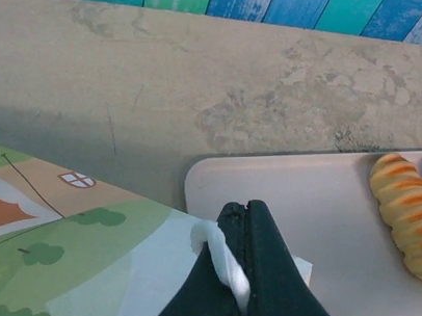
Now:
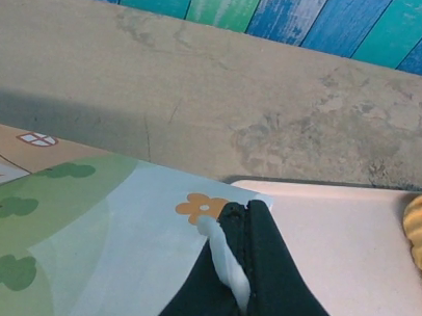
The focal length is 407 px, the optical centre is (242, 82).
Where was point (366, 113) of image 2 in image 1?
[330, 82]
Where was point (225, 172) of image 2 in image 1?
[191, 152]
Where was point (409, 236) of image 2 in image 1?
[375, 195]
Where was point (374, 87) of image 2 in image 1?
[338, 55]
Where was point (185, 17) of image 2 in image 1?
[143, 4]
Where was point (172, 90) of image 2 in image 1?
[133, 78]
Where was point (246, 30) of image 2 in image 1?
[206, 11]
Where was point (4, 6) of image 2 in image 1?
out of view
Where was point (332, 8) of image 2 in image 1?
out of view
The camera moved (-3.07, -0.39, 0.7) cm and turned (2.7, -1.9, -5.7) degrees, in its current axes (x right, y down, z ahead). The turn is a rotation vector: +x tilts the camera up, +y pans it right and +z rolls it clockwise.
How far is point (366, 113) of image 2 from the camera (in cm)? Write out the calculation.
Same point in image 1: (330, 82)
Lens distortion: small
Corrected for the turn = (330, 82) rotated by (-2.7, 1.9, 5.7) degrees = (343, 111)
Disparity in x = 343 - 366 = -23 px
Pixels from centre = 343 - 242 = 101 px
Depth = (focal length · move right - pixels from centre · move ahead) / disparity = (407 · (-3.07) - 101 · 0.7) / (-23) = (-1249.49 - 70.7) / (-23) = -1320.19 / (-23) = 57.4 cm
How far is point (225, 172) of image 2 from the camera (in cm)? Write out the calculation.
Same point in image 1: (191, 152)
Lens distortion: small
Corrected for the turn = (191, 152) rotated by (-2.7, 1.9, 5.7) degrees = (197, 167)
Disparity in x = 197 - 225 = -28 px
Pixels from centre = 197 - 242 = -45 px
Depth = (focal length · move right - pixels from centre · move ahead) / disparity = (407 · (-3.07) - (-45) · 0.7) / (-28) = (-1249.49 - (-31.5)) / (-28) = -1217.99 / (-28) = 43.5 cm
